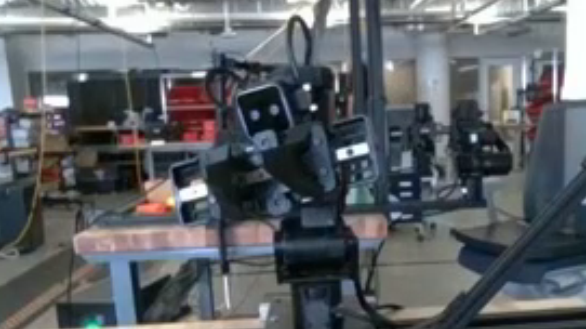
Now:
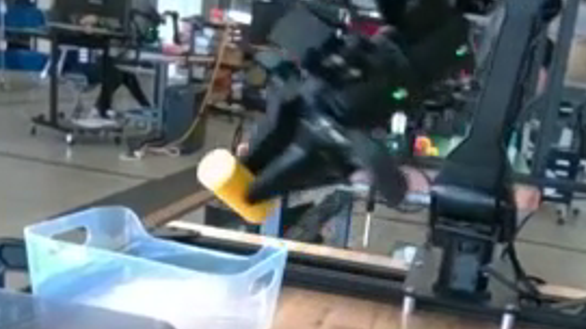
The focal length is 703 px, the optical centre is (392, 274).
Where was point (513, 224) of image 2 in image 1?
[359, 258]
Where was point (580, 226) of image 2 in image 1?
[439, 238]
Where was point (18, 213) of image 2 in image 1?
out of view
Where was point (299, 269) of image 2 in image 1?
out of view
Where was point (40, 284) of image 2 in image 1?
out of view
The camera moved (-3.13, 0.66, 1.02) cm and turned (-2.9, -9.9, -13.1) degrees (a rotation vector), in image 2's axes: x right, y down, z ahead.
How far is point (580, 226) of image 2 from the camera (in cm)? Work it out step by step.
Match in image 1: (439, 238)
Lens distortion: small
With the camera's turn undone = (439, 238) rotated by (2.9, 9.9, 13.1) degrees = (574, 227)
Disparity in x = 574 - 580 = -6 px, too small to triangulate
Depth ≈ 410.9 cm
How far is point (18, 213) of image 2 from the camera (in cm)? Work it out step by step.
Match in image 1: out of view, so can't triangulate
Depth ≈ 381.1 cm
